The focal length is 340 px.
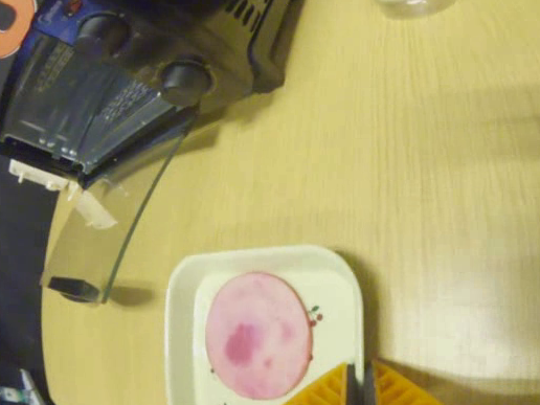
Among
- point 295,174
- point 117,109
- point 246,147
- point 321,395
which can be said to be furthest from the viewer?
point 117,109

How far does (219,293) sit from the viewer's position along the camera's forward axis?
196 millimetres

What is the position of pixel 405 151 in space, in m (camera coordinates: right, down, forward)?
(0.067, -0.031, 0.160)

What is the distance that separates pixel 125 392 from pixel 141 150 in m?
0.27

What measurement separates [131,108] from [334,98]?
29.5 cm

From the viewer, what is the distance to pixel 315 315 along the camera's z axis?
0.508 ft

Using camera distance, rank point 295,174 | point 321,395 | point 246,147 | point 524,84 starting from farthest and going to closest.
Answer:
point 246,147, point 295,174, point 524,84, point 321,395

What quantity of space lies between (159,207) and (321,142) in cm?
17.6

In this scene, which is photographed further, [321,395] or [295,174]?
[295,174]

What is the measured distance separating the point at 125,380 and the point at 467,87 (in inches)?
15.28

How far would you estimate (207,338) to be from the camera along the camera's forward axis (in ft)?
0.62

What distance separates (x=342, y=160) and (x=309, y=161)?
0.02 metres

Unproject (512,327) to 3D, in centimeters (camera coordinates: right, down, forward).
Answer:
(9.1, 5.4, 9.6)

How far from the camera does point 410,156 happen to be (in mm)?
156

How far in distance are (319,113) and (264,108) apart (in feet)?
0.20

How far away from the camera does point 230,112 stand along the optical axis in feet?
0.94

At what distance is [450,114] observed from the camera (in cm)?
15.0

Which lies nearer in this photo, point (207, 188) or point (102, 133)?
point (207, 188)

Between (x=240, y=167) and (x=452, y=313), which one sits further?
(x=240, y=167)

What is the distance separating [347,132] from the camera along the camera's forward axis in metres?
0.19

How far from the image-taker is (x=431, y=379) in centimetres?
10.9

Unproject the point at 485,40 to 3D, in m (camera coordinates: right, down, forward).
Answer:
(0.120, -0.120, 0.152)

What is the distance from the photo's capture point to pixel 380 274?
0.14 m
